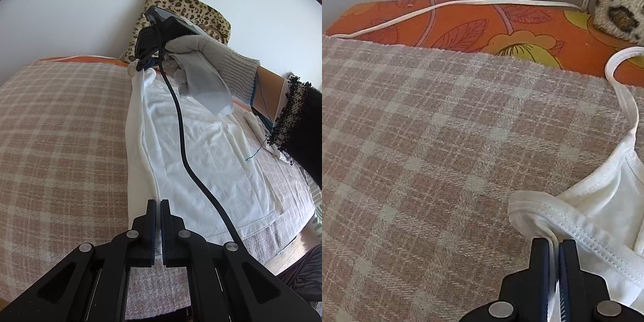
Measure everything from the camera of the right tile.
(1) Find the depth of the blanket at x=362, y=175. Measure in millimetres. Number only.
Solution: 217
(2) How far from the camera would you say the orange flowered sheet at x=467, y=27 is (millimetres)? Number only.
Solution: 278
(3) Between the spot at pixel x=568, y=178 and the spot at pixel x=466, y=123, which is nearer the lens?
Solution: spot at pixel x=568, y=178
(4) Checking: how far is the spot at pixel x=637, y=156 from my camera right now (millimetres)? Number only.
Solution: 176
